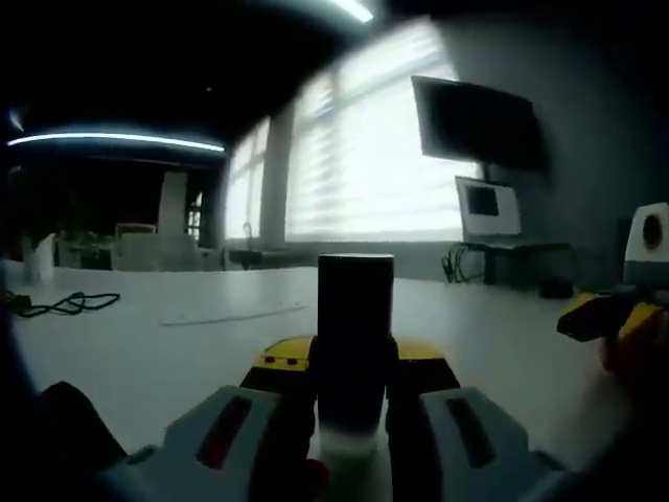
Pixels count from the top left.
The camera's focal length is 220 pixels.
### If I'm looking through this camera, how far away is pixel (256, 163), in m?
Depth: 2.806 m.

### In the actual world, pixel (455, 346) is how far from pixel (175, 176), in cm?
It comes to 551.2 cm.

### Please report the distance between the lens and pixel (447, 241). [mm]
The camera is 1080 mm from pixel (447, 241).

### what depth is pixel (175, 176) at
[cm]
Estimated at 381.1 cm.

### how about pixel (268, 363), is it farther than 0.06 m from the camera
yep

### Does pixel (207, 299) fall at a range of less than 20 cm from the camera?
nope

